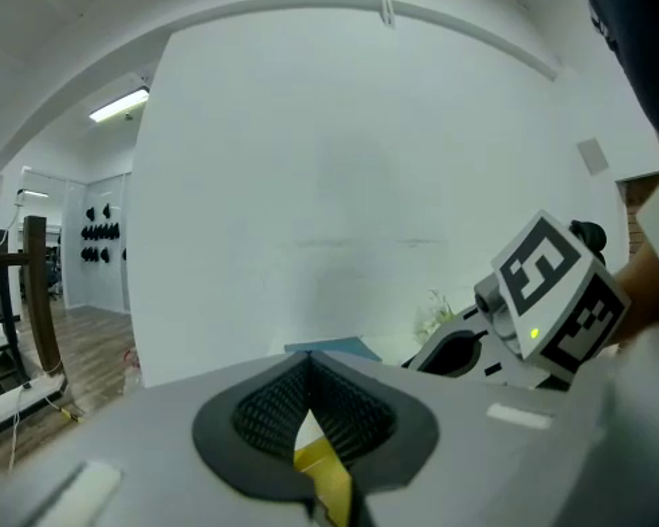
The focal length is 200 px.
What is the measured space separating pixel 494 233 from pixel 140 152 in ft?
4.56

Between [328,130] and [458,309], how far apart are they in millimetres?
741

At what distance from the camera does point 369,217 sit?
0.61 metres

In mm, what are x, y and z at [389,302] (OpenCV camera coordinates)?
(190, 122, 623)

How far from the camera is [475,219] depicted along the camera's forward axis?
63.4 centimetres

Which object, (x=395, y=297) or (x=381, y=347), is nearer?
(x=381, y=347)

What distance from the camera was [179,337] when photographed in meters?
0.58

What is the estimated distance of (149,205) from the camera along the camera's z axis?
54.8 cm

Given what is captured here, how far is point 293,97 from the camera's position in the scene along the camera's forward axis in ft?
1.84

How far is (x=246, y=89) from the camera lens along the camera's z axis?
0.55 metres

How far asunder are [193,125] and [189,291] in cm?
59.9

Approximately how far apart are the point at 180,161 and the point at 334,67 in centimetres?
66.0

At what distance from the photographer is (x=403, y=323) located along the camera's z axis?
0.63 m

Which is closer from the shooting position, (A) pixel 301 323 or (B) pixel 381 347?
(B) pixel 381 347

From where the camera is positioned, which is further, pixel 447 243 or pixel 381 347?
pixel 447 243

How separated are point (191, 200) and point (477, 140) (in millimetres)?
1069

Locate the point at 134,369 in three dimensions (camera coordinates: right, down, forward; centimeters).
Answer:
(-102.6, 59.3, 73.6)

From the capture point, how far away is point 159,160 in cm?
53.8

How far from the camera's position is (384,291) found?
62.0 centimetres

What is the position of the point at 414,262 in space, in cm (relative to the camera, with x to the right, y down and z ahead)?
(26.8, -0.3, 62.3)

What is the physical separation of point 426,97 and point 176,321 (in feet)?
4.03
